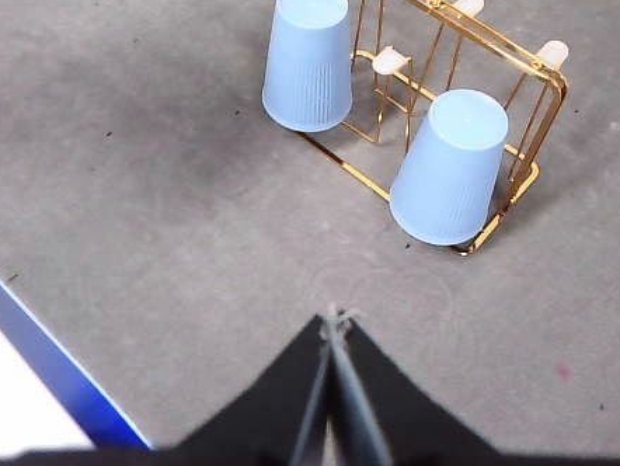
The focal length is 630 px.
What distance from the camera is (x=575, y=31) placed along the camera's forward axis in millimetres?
674

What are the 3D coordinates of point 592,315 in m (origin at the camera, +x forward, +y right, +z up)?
(0.519, 0.234, -0.068)

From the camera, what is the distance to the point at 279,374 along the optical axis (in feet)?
0.33

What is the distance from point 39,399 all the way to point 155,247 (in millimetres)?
142

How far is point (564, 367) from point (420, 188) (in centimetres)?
18.5

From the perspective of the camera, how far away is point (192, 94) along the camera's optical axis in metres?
0.62

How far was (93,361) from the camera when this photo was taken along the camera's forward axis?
496 millimetres

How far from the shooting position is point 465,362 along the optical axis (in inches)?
19.66

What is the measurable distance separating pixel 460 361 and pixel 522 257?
0.11m

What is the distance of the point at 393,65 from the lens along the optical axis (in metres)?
0.47

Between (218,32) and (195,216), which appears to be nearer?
(195,216)

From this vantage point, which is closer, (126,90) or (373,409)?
(373,409)

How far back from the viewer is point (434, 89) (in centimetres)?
63.3

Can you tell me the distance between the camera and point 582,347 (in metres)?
0.51

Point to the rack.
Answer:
(516, 173)

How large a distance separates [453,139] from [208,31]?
0.35 metres

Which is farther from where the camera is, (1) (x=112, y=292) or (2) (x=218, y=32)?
(2) (x=218, y=32)

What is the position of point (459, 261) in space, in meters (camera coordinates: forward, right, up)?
(0.542, 0.129, -0.025)
